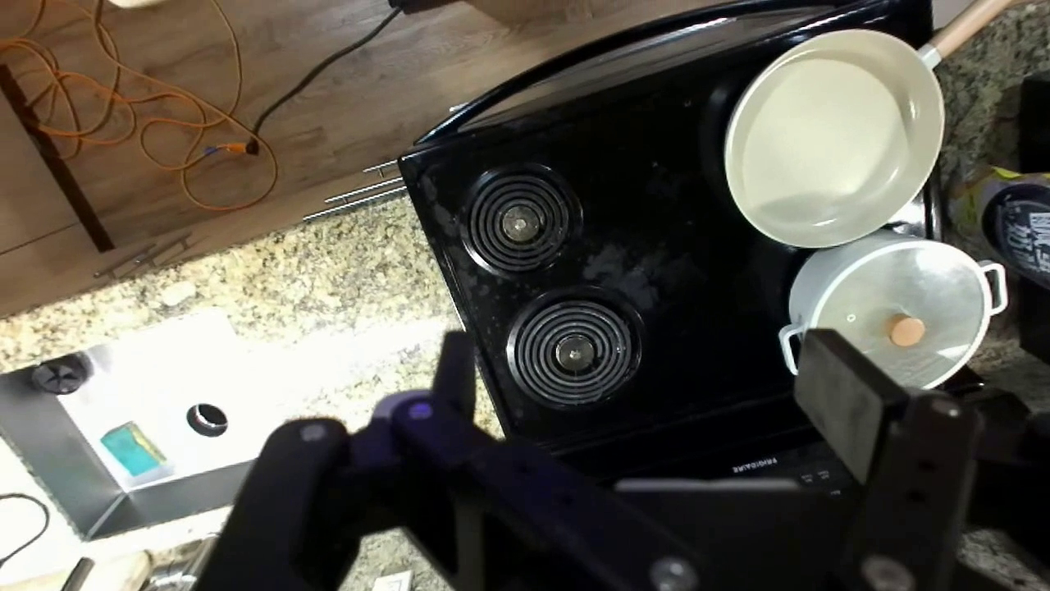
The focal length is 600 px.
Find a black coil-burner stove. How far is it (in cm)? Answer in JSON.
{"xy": [618, 280], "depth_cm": 93.4}
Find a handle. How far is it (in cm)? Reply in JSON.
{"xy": [785, 350], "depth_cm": 87.0}
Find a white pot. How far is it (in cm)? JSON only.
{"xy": [891, 288], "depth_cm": 83.2}
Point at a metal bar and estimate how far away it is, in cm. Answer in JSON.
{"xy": [373, 199], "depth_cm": 93.6}
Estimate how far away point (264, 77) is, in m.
1.735
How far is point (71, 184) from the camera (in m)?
1.831
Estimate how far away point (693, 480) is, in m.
0.902
